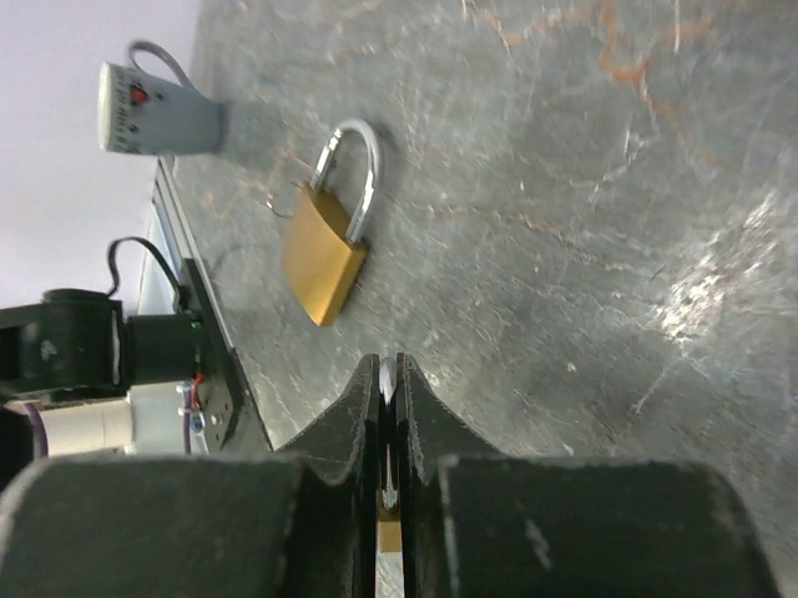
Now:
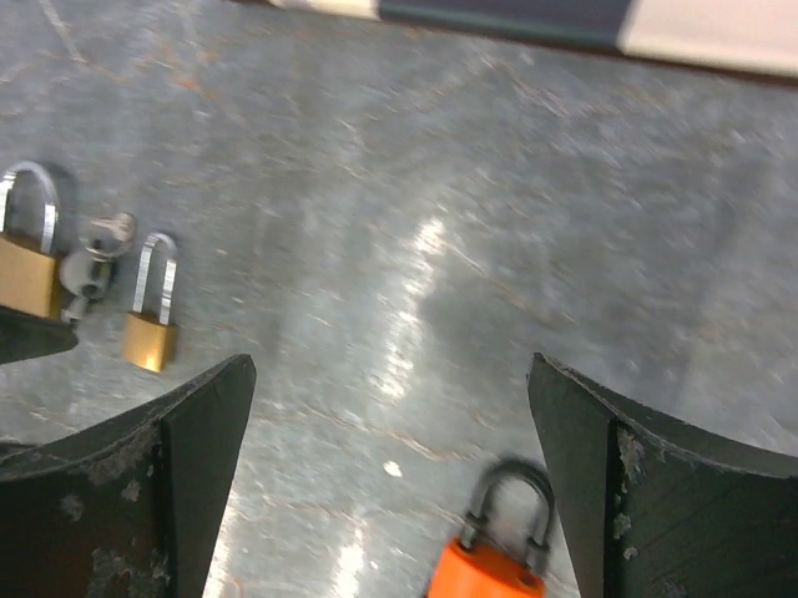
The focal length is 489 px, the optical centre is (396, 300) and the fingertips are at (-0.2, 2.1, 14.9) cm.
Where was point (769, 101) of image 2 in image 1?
out of view
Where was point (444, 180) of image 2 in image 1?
out of view
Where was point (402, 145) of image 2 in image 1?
out of view
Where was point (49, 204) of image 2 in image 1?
[369, 176]
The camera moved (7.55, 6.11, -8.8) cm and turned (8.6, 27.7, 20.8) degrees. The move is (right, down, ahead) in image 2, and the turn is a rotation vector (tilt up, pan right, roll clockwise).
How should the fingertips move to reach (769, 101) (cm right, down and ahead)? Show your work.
Same point in image 1: out of view, so can't triangulate
Depth ≈ 15.2 cm
Right of the camera ≈ 11.8 cm
Down from the camera ≈ -6.3 cm
Offset = (right, down, depth) - fingertips = (11.8, -6.3, 15.2) - (-0.2, 2.1, 14.9) = (12.0, -8.4, 0.3) cm
Would closing now pinch that exact spot? no
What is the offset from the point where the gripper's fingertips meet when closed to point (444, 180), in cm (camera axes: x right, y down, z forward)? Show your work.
Same point in image 1: out of view, so can't triangulate
Depth ≈ 19.7 cm
Right of the camera = (x - centre x) · depth / focal length = (444 - 396) · 19.7 / 489 = 1.9 cm
Down from the camera = (y - centre y) · depth / focal length = (180 - 300) · 19.7 / 489 = -4.8 cm
Offset = (right, down, depth) - fingertips = (1.9, -4.8, 19.7) - (-0.2, 2.1, 14.9) = (2.1, -6.9, 4.8) cm
Would closing now pinch that exact spot? no
